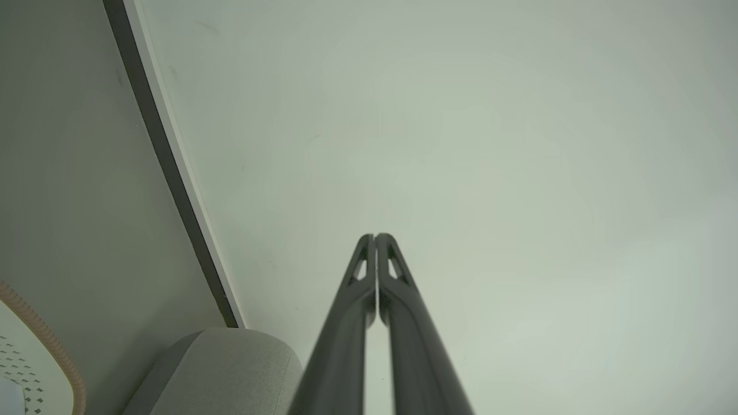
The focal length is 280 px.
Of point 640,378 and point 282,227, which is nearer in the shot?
point 282,227

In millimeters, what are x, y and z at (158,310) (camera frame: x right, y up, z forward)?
(-502, -216, 656)

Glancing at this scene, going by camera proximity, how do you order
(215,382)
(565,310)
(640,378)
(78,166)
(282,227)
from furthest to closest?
(640,378), (565,310), (282,227), (215,382), (78,166)

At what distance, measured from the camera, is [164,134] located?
614 millimetres

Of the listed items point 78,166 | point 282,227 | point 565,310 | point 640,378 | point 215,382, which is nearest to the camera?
point 78,166

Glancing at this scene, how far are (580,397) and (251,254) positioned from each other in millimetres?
1426

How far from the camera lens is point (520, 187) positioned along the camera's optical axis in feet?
2.203

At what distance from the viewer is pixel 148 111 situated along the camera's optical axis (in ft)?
1.942

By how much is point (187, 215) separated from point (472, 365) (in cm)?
106.0

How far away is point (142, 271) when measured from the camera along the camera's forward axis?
609 millimetres

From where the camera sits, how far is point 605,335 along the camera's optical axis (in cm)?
94.0

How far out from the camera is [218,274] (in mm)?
817

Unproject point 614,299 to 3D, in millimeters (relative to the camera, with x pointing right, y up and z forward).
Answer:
(770, -249, 853)

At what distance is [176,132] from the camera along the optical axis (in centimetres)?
61.3

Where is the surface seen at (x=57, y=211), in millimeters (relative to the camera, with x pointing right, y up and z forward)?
(-505, 13, 432)

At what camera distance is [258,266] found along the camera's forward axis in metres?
0.815

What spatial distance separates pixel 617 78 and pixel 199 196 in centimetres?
96.2

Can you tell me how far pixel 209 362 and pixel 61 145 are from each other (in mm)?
488

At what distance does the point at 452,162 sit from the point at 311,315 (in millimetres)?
643

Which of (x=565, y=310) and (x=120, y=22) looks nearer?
(x=120, y=22)

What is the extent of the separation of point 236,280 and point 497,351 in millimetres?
913

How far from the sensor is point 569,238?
744 millimetres

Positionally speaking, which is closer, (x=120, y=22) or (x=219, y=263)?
(x=120, y=22)
